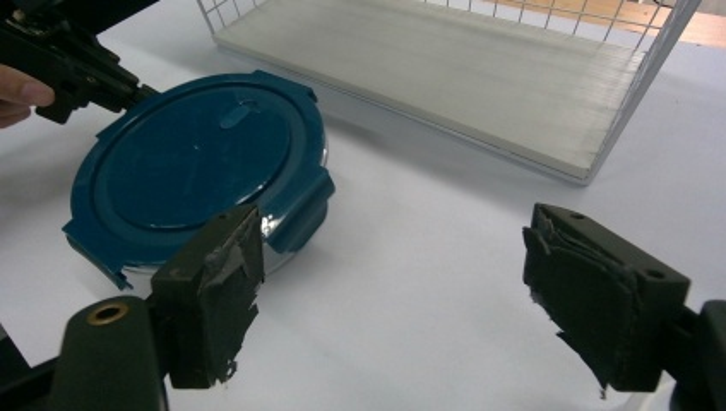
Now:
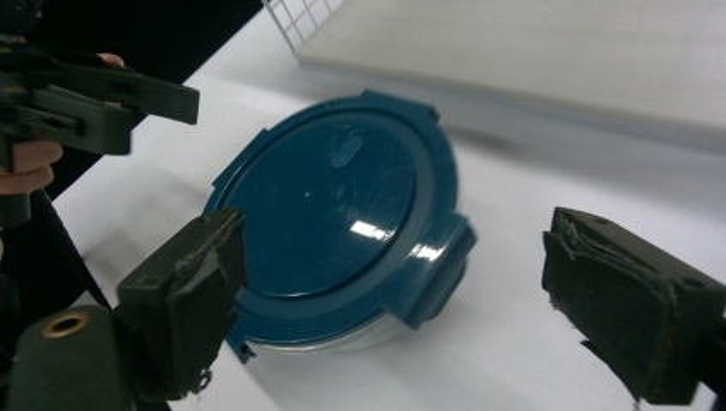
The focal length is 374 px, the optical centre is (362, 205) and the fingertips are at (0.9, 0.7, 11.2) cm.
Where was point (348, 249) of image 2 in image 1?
[227, 189]
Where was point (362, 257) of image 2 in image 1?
[237, 196]
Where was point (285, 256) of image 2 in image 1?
[167, 194]
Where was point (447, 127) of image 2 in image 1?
[327, 114]
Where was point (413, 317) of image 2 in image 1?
[278, 244]
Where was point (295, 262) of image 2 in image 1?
[176, 199]
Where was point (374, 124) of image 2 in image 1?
[261, 97]
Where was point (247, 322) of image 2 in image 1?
[122, 248]
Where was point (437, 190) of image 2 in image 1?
[307, 151]
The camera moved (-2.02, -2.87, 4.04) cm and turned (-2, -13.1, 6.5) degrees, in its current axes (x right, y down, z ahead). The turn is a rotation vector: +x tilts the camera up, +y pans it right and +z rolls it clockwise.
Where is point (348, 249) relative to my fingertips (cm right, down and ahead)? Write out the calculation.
Match in image 1: (227, 189)
Lens distortion: small
With the camera's turn undone = (227, 189) rotated by (2, 13.1, -6.5) degrees = (316, 187)
Shift in y = 187 − 249 = -62 px
Pixels from centre = 187 − 205 = -18 px
Depth = (focal length × move down − pixels from centre × move ahead) / shift = (374 × (-2.87) − (-18) × 4.04) / (-62) = (-1073.38 − (-72.72)) / (-62) = -1000.66 / (-62) = 16.1 cm
Right of the camera = (x − centre x) × depth / focal length = (348 − 362) × 16.1 / 374 = -0.6 cm
Down from the camera = (y − centre y) × depth / focal length = (249 − 205) × 16.1 / 374 = 1.9 cm
From the fingertips = (right, down, depth) − fingertips = (-0.6, 1.9, 16.1) − (0.9, 0.7, 11.2) = (-1.5, 1.2, 4.9) cm
Would the fingertips close on that exact spot? no
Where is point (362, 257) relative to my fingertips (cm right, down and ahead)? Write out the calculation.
Match in image 1: (237, 196)
Lens distortion: small
With the camera's turn undone = (237, 196) rotated by (2, 13.1, -6.5) degrees = (326, 192)
Shift in y = 192 − 257 = -65 px
Pixels from centre = 192 − 205 = -13 px
Depth = (focal length × move down − pixels from centre × move ahead) / shift = (374 × (-2.87) − (-13) × 4.04) / (-65) = (-1073.38 − (-52.52)) / (-65) = -1020.86 / (-65) = 15.7 cm
Right of the camera = (x − centre x) × depth / focal length = (362 − 362) × 15.7 / 374 = 0.0 cm
Down from the camera = (y − centre y) × depth / focal length = (257 − 205) × 15.7 / 374 = 2.2 cm
From the fingertips = (right, down, depth) − fingertips = (0.0, 2.2, 15.7) − (0.9, 0.7, 11.2) = (-0.9, 1.5, 4.5) cm
Would the fingertips close on that exact spot? no
